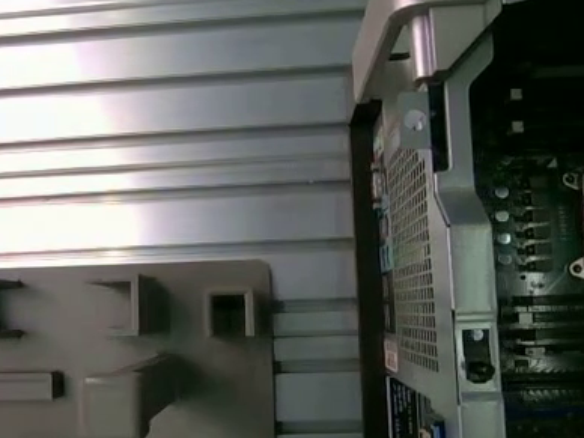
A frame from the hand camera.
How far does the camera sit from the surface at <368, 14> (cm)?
30.4
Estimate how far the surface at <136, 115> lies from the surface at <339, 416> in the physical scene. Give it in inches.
9.7
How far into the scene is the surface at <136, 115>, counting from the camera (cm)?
41.3
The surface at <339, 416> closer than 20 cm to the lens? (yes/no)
no
